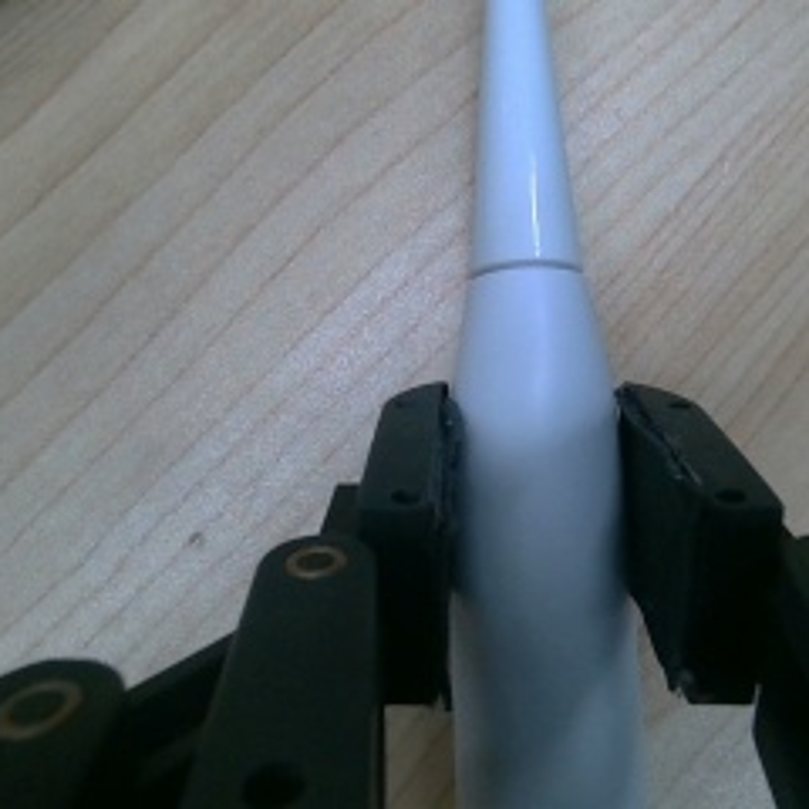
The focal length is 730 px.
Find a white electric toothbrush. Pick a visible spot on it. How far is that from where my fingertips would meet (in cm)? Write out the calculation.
Where the fingertips would meet: pixel (521, 453), depth ≈ 11.4 cm
White electric toothbrush: pixel (520, 203), depth ≈ 8.8 cm
Ahead = object depth - fingertip depth = 8.8 - 11.4 = -2.6 cm
Right of the fingertips ≈ -0.2 cm
Down from the fingertips ≈ -3.2 cm
Total distance = √(ahead² + right² + down²) = √((-2.6)² + (-0.2)² + (-3.2)²) = 4.1 cm
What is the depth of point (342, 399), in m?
0.113
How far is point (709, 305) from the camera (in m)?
0.115
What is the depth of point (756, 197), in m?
0.117
